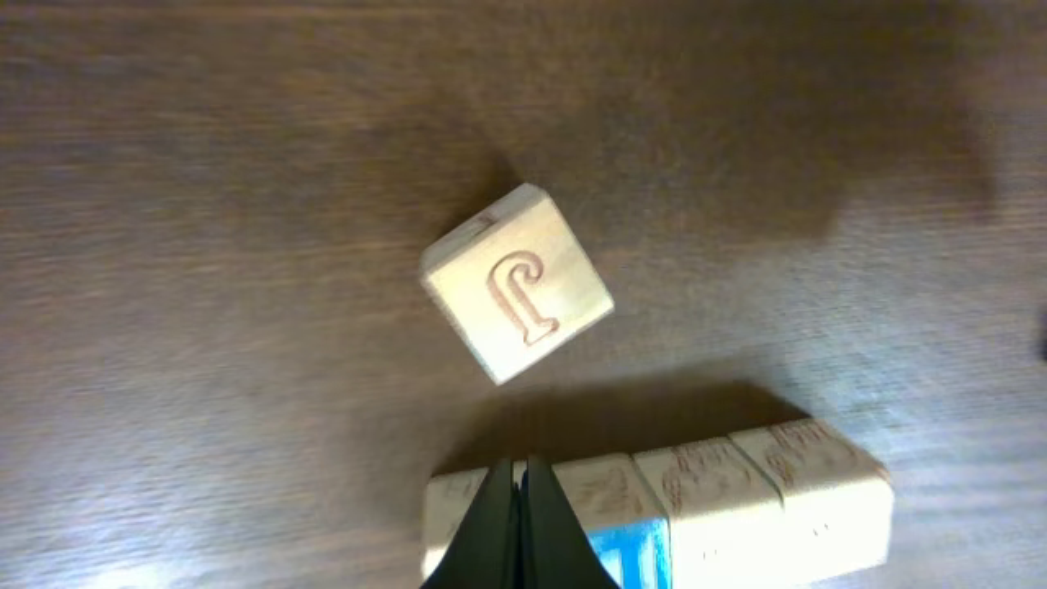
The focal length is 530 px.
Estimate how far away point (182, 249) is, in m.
0.13
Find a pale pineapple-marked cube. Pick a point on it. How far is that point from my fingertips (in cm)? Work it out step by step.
Where the fingertips would meet: pixel (520, 483), depth ≈ 9.5 cm
Pale pineapple-marked cube: pixel (511, 278), depth ≈ 11.1 cm
Ahead = object depth − fingertip depth = 11.1 − 9.5 = 1.6 cm
Right of the fingertips ≈ -0.2 cm
Down from the fingertips ≈ -3.7 cm
Distance = √(ahead² + right² + down²) = √(1.6² + (-0.2)² + (-3.7)²) = 4.0 cm
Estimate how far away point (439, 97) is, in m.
0.13
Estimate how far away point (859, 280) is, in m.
0.16
